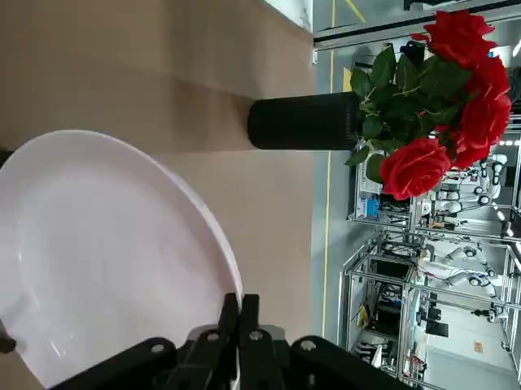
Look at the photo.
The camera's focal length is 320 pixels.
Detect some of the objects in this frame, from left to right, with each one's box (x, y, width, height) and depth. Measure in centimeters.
black vase: [247, 92, 113, 58]; 50.1 cm
red rose: [379, 138, 72, 62]; 41.8 cm
red rose: [412, 10, 85, 59]; 39.1 cm
red rose: [453, 145, 37, 24]; 46.2 cm
red rose: [459, 93, 52, 56]; 39.4 cm
red rose: [465, 57, 45, 43]; 40.1 cm

